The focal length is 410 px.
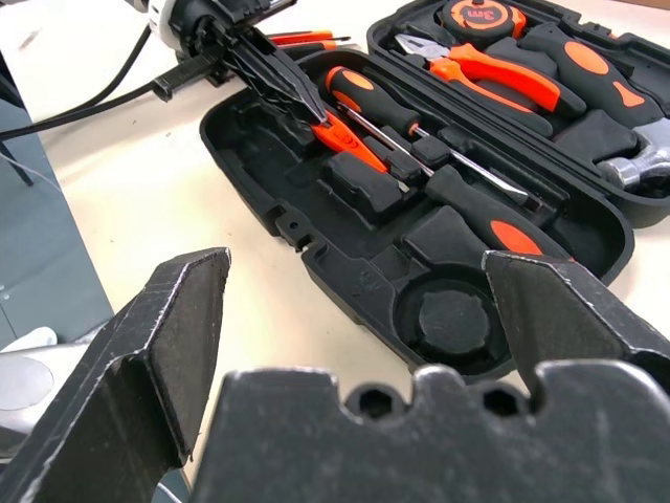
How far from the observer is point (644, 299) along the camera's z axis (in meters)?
0.219

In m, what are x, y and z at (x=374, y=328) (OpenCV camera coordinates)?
(0.019, 0.036, 0.191)

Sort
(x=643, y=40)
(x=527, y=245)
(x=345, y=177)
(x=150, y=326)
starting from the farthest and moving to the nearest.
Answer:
(x=643, y=40), (x=345, y=177), (x=527, y=245), (x=150, y=326)

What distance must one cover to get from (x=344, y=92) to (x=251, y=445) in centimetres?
28.4

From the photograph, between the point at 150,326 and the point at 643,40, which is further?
the point at 643,40

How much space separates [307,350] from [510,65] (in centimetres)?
23.5

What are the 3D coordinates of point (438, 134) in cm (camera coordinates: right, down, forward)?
(6.7, -7.3, 26.6)

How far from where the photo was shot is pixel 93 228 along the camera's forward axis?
0.889ft

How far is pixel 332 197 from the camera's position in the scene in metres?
0.260

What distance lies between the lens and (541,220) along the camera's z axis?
231 millimetres

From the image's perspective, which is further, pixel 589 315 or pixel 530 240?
pixel 530 240

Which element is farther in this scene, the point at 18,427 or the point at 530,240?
the point at 18,427

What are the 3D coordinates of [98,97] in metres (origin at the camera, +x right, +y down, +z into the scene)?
(-0.196, -0.127, 0.348)

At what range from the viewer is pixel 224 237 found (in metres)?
0.258

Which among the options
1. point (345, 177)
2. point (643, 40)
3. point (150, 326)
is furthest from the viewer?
point (643, 40)

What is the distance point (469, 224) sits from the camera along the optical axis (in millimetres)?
225

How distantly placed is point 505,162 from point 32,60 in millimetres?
440

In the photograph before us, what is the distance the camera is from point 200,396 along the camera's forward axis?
7.7cm

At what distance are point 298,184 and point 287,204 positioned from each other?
1.65 inches

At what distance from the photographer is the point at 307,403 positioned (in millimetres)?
47

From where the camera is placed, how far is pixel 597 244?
21.8 cm

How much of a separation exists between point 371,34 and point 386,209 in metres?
0.168

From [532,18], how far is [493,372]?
1.000 feet
